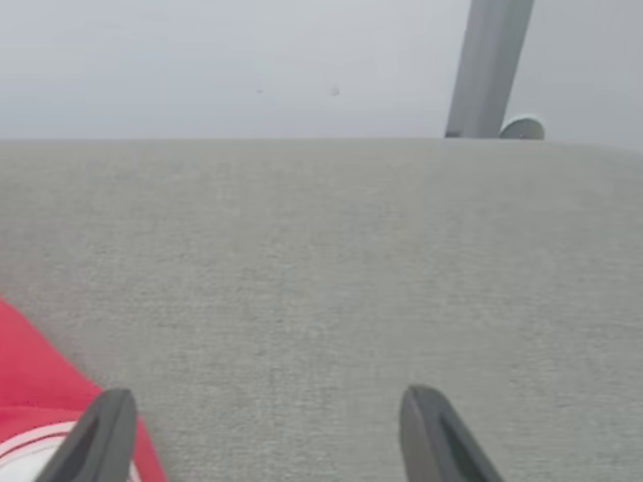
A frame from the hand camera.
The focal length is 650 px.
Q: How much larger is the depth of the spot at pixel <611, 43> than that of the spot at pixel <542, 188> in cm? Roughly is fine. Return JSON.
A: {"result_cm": 20}
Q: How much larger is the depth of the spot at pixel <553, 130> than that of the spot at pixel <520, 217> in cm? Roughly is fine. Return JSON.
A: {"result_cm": 28}
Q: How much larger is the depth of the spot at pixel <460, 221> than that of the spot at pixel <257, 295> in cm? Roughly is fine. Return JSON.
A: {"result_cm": 6}
